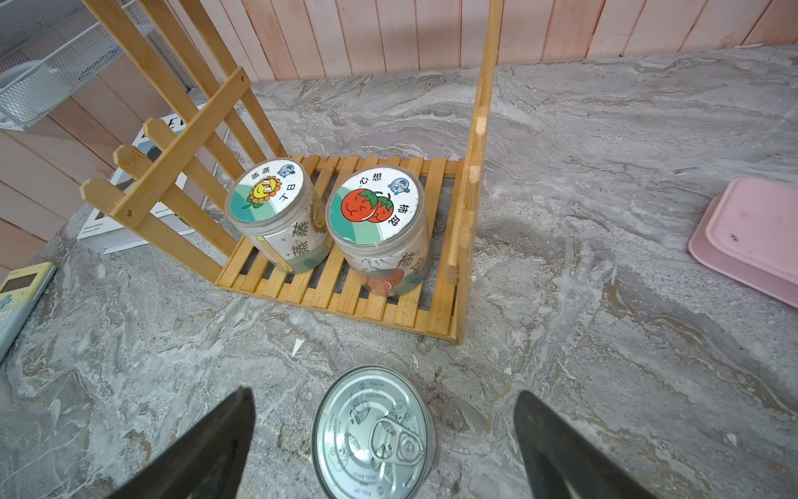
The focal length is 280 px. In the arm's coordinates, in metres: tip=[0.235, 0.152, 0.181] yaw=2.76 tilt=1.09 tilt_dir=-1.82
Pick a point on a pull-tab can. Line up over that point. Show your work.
Pull-tab can: pixel (375, 440)
Going straight down, the gripper lands at: (419, 426)
Error right in the picture ~ -0.027 m
Error up in the picture ~ -0.007 m
Picture right, in the arm's axes = (cos(yaw), sin(yaw)) = (cos(2.76), sin(2.76)) = (-0.928, 0.372)
Picture up, in the arm's axes = (-sin(yaw), cos(yaw)) = (-0.372, -0.928)
Move = error right * picture right + error up * picture up = -0.027 * (-0.928, 0.372) + (-0.007) * (-0.372, -0.928) = (0.028, -0.004) m
Goal = tip + move = (0.235, 0.152) + (0.028, -0.004) = (0.263, 0.148) m
Distance to move = sqrt(0.028**2 + (-0.004)**2) = 0.028 m
Lined up before moving (within 0.02 m)? 0.028 >= 0.02, so no
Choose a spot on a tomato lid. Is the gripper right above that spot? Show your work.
Tomato lid: pixel (372, 208)
Going straight down, the gripper lands at: (419, 426)
Error right in the picture ~ -0.025 m
Error up in the picture ~ 0.140 m
Picture right, in the arm's axes = (cos(yaw), sin(yaw)) = (cos(2.76), sin(2.76)) = (-0.928, 0.372)
Picture up, in the arm's axes = (-sin(yaw), cos(yaw)) = (-0.372, -0.928)
Move = error right * picture right + error up * picture up = -0.025 * (-0.928, 0.372) + 0.140 * (-0.372, -0.928) = (-0.029, -0.139) m
Goal = tip + move = (0.235, 0.152) + (-0.029, -0.139) = (0.206, 0.013) m
Distance to move = sqrt((-0.029)**2 + (-0.139)**2) = 0.142 m
Lined up (within 0.02 m)? 0.142 >= 0.02, so no
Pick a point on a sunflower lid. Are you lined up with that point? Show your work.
Sunflower lid: pixel (267, 188)
Going straight down, the gripper lands at: (419, 426)
Error right in the picture ~ -0.130 m
Error up in the picture ~ 0.183 m
Picture right, in the arm's axes = (cos(yaw), sin(yaw)) = (cos(2.76), sin(2.76)) = (-0.928, 0.372)
Picture up, in the arm's axes = (-sin(yaw), cos(yaw)) = (-0.372, -0.928)
Move = error right * picture right + error up * picture up = -0.130 * (-0.928, 0.372) + 0.183 * (-0.372, -0.928) = (0.053, -0.218) m
Goal = tip + move = (0.235, 0.152) + (0.053, -0.218) = (0.288, -0.066) m
Distance to move = sqrt(0.053**2 + (-0.218)**2) = 0.224 m
Lined up (within 0.02 m)? 0.224 >= 0.02, so no
